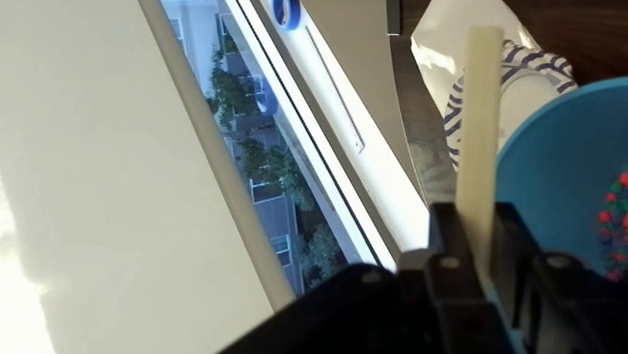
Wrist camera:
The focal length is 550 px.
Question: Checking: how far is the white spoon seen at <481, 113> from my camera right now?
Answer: approximately 155mm

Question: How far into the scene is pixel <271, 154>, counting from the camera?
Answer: approximately 1265mm

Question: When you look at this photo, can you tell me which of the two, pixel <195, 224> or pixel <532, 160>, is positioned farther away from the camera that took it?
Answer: pixel <195, 224>

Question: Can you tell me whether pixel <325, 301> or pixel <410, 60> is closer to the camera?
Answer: pixel <325, 301>

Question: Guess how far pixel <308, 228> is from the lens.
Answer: approximately 1182mm

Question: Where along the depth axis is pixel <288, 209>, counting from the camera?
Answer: approximately 1196mm

